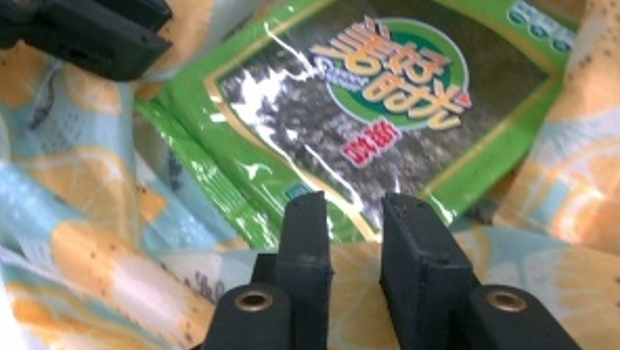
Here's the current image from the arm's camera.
Operator: Depth estimate for pixel (164, 28), please. A rough figure will do.
Robot: 7 in
Operator: Depth estimate for pixel (118, 95), please. A rough figure will do.
Robot: 6 in
Operator: Depth estimate for pixel (273, 49), please. A rough figure will do.
Robot: 7 in
Operator: Depth estimate for pixel (68, 80), please. A rough figure will do.
Robot: 6 in
Operator: Depth estimate for pixel (139, 128), please. A rough figure will do.
Robot: 7 in
Operator: Depth estimate for pixel (112, 319), please. A rough figure will do.
Robot: 4 in
Operator: Give me the range from the camera to pixel (277, 72). A rough figure will do.
Robot: 7 in
Operator: Tell me how far it is between pixel (277, 72) and pixel (118, 95). A rough figure will do.
Robot: 2 in
